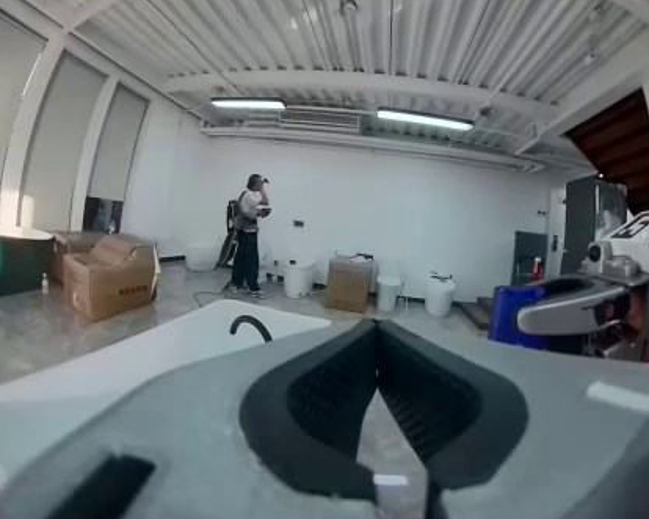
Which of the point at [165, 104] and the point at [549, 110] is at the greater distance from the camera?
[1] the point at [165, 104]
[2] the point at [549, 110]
1
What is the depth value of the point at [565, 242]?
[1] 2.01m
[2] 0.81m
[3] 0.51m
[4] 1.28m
1
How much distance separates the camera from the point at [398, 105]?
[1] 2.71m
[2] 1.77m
1
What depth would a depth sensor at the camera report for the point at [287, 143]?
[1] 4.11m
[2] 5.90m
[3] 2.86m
1
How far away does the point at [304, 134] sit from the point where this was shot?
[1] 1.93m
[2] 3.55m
2
